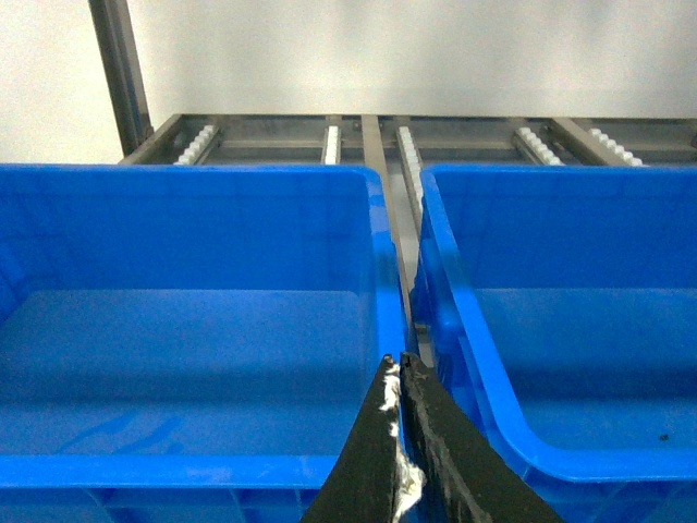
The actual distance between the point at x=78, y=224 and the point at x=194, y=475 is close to 38.7 cm.
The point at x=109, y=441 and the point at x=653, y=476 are 39.7 cm apart.
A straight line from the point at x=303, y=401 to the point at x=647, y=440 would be 30.8 cm long.
